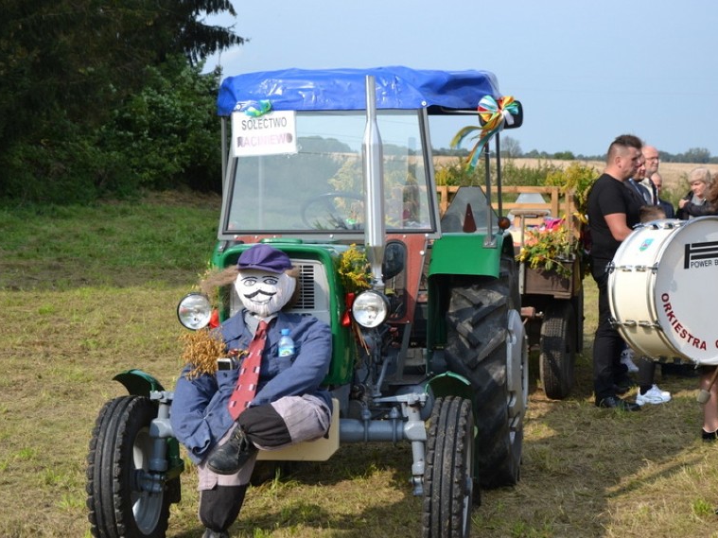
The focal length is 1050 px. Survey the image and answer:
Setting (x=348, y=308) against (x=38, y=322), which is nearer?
(x=348, y=308)

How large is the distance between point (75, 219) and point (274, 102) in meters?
14.3

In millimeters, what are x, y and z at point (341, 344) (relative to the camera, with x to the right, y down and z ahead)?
(-80, 336, 4680)

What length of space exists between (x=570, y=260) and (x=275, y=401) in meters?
4.04

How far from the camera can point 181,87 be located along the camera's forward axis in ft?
90.9

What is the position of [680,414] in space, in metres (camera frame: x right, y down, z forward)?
(2.25, 1.02, 7.36)

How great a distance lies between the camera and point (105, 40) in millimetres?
24561

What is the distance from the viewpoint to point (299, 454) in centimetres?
433

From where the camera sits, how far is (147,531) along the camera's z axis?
14.9 ft

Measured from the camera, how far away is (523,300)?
8186mm

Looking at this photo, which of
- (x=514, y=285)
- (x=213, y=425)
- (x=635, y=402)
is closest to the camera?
(x=213, y=425)

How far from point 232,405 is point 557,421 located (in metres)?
3.52

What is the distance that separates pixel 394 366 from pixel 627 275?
134 cm

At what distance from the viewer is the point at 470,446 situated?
4.50m

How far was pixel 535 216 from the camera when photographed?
8.47 metres

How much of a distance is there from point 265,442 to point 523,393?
235cm

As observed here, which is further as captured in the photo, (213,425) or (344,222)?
(344,222)

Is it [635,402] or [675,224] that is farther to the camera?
[635,402]

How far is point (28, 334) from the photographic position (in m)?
9.66

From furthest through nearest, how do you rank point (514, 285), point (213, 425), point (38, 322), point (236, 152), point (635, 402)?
point (38, 322)
point (635, 402)
point (514, 285)
point (236, 152)
point (213, 425)

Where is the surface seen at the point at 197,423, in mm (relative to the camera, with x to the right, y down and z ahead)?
(-654, 624, 4267)

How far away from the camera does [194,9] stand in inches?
1203

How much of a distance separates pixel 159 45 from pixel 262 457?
966 inches
